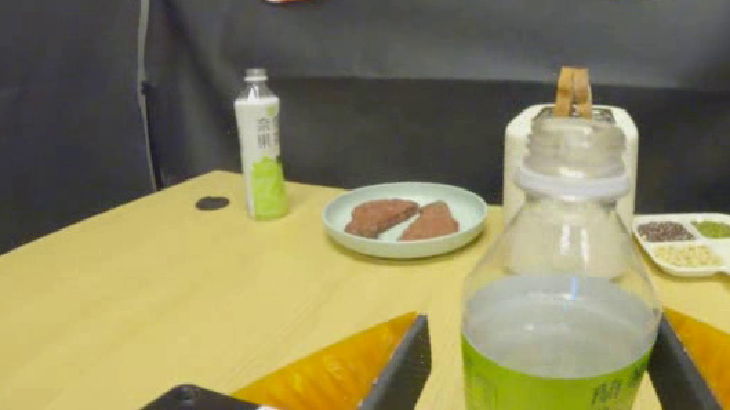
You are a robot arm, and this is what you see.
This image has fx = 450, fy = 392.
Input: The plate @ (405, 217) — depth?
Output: ~0.566m.
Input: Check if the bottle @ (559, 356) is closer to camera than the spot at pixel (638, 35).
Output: Yes.
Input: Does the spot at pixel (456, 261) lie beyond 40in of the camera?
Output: No.
